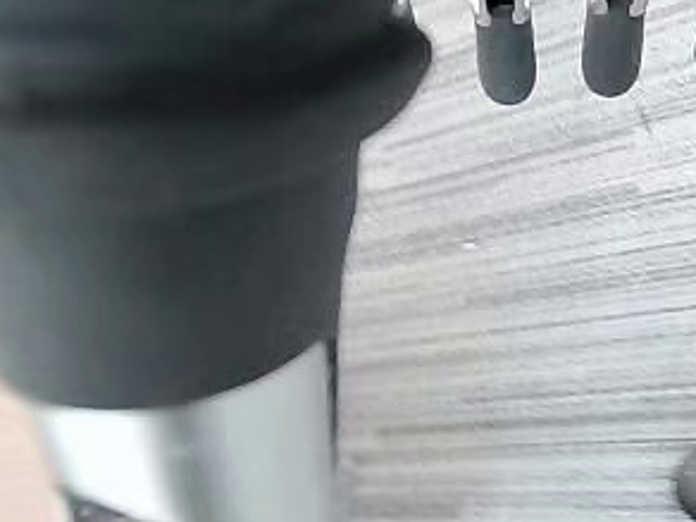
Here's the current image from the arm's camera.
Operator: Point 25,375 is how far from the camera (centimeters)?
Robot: About 7.0 cm.
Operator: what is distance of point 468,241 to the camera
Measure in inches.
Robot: About 29.9 in.
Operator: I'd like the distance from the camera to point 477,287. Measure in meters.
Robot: About 0.736 m.
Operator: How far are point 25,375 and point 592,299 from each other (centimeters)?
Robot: About 63.4 cm.
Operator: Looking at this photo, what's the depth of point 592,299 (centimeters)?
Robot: About 65.3 cm.
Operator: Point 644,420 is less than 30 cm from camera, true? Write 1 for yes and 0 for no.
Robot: 0
